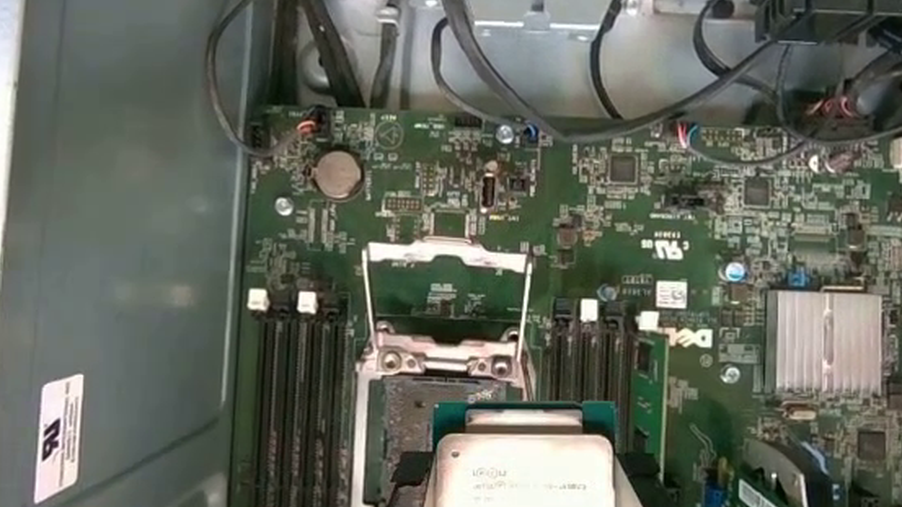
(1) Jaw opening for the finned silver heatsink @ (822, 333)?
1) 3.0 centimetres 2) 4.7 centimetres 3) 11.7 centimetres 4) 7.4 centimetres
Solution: 2
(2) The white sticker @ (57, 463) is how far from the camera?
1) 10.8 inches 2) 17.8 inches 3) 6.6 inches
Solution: 3
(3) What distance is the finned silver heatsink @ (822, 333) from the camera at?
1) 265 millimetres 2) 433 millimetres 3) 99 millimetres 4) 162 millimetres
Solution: 1
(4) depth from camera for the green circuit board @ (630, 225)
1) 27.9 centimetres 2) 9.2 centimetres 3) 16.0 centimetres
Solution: 1
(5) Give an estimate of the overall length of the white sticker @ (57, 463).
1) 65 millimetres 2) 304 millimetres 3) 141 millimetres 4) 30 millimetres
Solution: 4
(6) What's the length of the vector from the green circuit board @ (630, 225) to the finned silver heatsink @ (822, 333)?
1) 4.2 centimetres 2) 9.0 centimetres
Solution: 2
